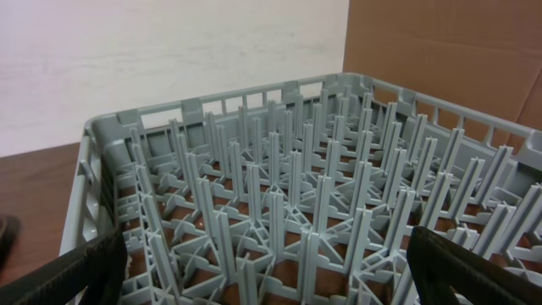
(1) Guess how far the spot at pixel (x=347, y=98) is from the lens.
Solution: about 51.3 centimeters
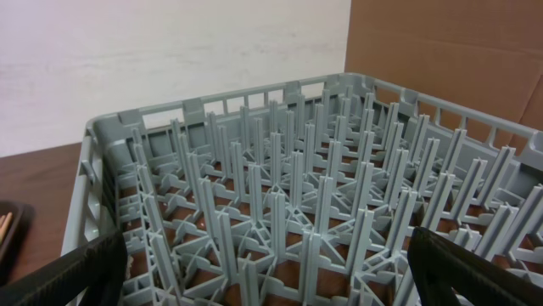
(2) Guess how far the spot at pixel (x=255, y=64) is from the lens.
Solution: about 61.5 centimeters
